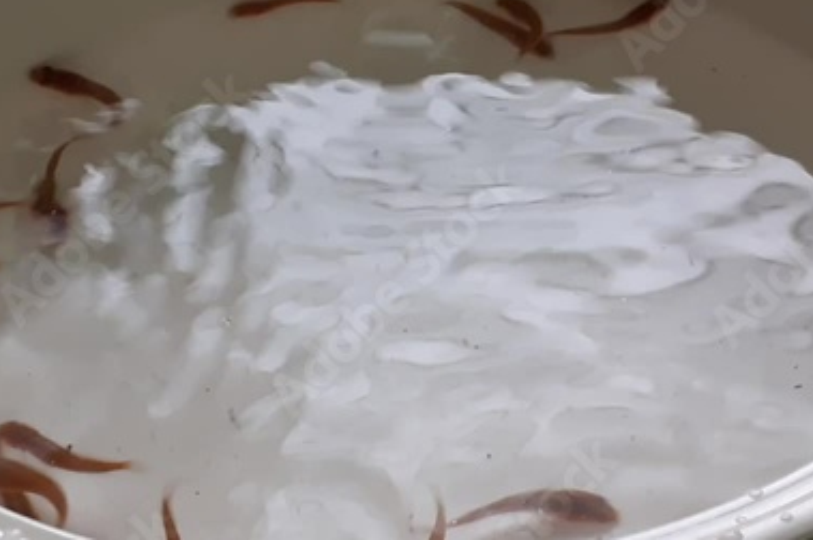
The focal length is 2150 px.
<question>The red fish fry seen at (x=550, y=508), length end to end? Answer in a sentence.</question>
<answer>Measured end to end, the red fish fry seen at (x=550, y=508) is approximately 3.8 cm.</answer>
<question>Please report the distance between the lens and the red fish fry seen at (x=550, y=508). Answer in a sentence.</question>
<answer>The distance from the camera to the red fish fry seen at (x=550, y=508) is 50.5 cm.</answer>
